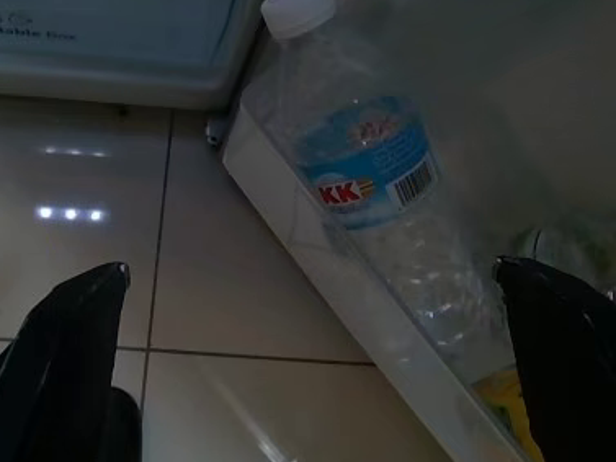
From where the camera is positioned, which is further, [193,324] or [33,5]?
[193,324]

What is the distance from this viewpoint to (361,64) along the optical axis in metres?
0.308

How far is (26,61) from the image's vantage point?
61.1 centimetres

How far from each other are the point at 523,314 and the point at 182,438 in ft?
2.020

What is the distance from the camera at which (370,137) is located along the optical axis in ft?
0.930

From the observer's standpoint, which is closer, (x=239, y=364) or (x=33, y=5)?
(x=33, y=5)

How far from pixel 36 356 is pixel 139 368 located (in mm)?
623

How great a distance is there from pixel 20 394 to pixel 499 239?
31.7 centimetres

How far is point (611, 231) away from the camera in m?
0.312

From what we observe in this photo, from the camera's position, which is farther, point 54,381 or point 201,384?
point 201,384

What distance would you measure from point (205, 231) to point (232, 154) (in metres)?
0.106

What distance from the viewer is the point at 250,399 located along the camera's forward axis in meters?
0.697

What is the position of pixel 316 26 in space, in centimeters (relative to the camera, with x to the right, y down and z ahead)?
(0.4, -9.3, 29.2)

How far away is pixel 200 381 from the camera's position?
0.687 metres

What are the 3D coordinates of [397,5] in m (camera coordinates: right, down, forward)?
(0.044, -0.110, 0.315)

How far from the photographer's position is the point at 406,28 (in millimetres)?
325

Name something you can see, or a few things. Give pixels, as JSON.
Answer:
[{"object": "water bottle", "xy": [370, 165]}]

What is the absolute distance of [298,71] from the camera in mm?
302
